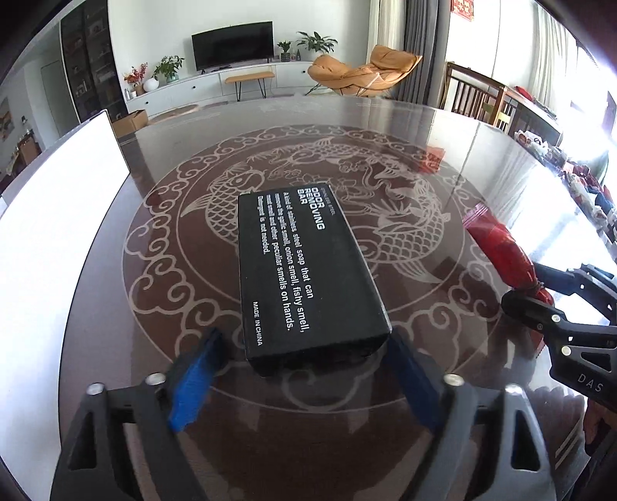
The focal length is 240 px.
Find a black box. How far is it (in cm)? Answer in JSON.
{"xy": [305, 266], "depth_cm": 11.3}
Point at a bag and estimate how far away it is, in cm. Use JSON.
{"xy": [497, 247], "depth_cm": 12.3}
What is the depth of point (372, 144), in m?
0.268
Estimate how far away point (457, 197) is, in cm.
20.8
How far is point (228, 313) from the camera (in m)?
0.135
